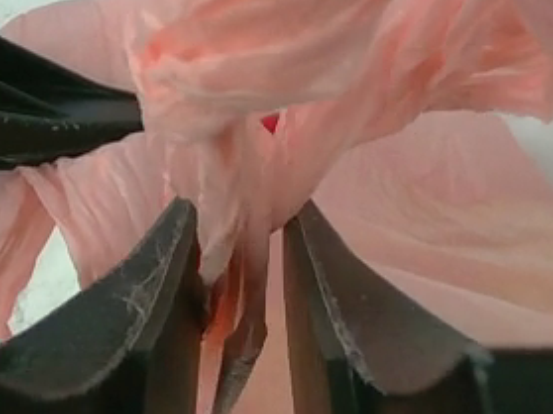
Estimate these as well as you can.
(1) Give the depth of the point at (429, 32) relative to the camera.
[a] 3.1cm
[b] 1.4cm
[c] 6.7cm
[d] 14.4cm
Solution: d
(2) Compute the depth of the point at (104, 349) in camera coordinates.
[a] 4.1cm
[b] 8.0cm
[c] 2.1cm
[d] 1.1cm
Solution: b
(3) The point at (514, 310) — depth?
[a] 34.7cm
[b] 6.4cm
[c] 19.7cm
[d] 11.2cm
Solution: a
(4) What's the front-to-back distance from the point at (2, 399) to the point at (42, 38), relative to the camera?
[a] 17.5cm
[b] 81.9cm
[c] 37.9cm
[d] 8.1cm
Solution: a
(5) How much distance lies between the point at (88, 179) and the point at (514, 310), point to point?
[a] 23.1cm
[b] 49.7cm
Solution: a
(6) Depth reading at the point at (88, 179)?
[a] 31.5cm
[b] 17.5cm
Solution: b
